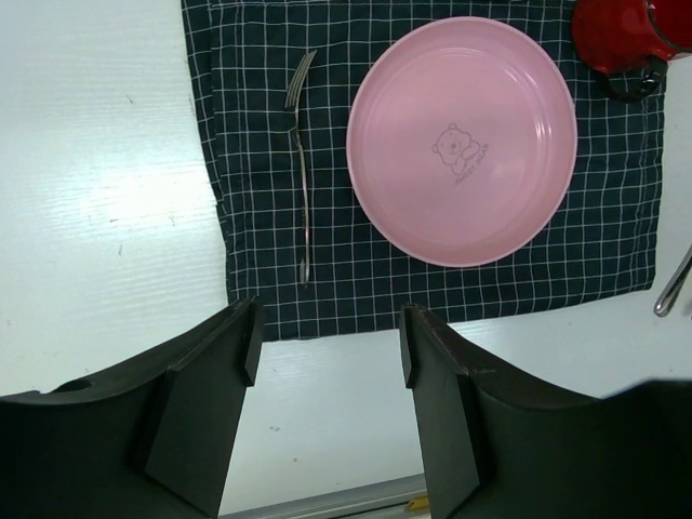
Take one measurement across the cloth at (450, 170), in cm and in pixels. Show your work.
Real span: about 41.2 cm
Edges: (209, 170), (661, 170)
Span in pixels = 661 - 209 = 452 px
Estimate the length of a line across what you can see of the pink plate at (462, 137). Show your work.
Real span: about 19.8 cm
Edges: (347, 142), (576, 142)
Span in pixels = 576 - 347 = 229 px
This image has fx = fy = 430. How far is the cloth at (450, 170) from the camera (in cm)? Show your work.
Distance from the camera = focal length * real span / span in pixels = 430 * 41.2 / 452 = 39.2 cm
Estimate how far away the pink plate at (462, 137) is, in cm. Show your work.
Distance from the camera = focal length * real span / span in pixels = 430 * 19.8 / 229 = 37.2 cm
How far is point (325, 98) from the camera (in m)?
0.34
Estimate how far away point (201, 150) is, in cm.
34.2
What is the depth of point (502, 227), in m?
0.38
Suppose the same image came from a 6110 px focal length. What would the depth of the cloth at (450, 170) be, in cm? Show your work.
Distance from the camera = focal length * real span / span in pixels = 6110 * 41.2 / 452 = 556.9 cm
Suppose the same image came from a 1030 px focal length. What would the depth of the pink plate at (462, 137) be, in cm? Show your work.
Distance from the camera = focal length * real span / span in pixels = 1030 * 19.8 / 229 = 89.1 cm
